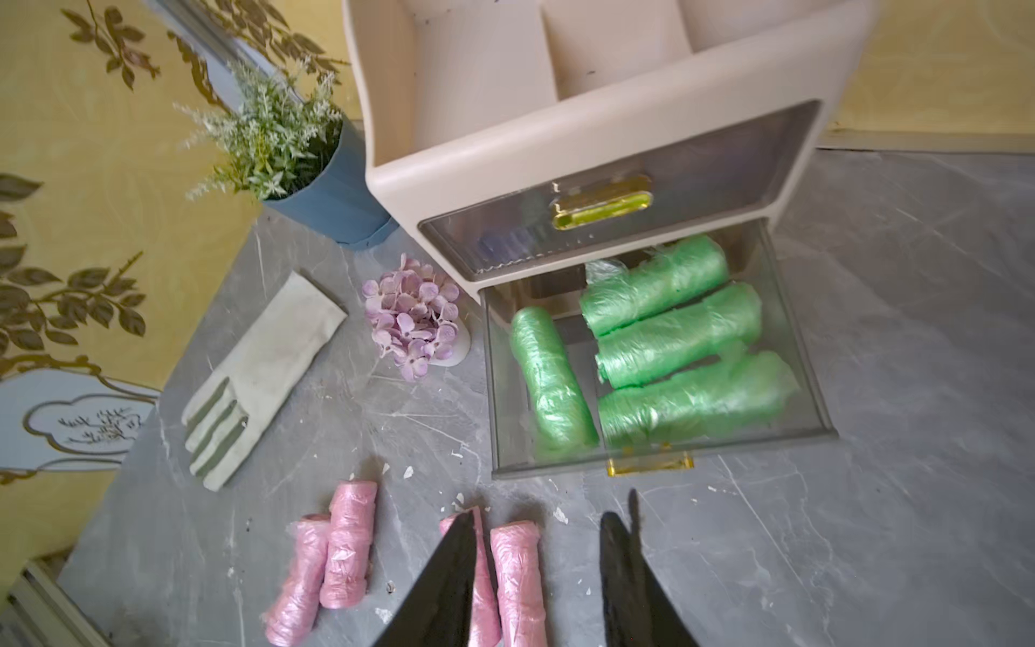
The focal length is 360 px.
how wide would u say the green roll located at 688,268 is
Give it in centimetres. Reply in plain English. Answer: I'd say 3.4 cm.
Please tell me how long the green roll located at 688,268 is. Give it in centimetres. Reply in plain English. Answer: Looks like 9.9 cm.
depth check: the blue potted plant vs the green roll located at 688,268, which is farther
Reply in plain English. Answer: The blue potted plant, I'd say.
